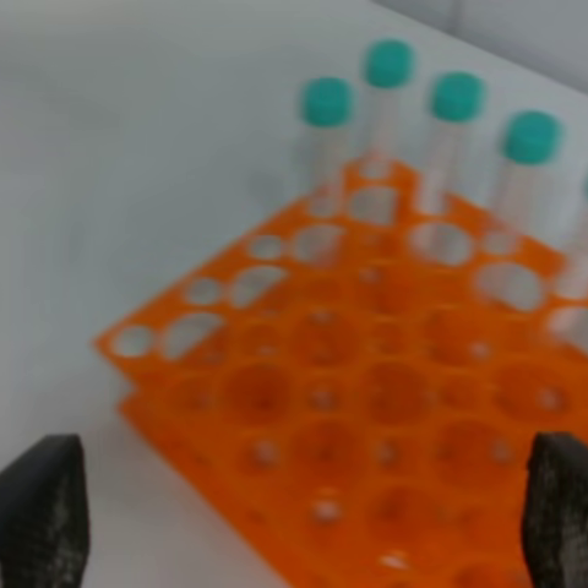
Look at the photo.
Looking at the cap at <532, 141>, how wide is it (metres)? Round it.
0.02 meters.
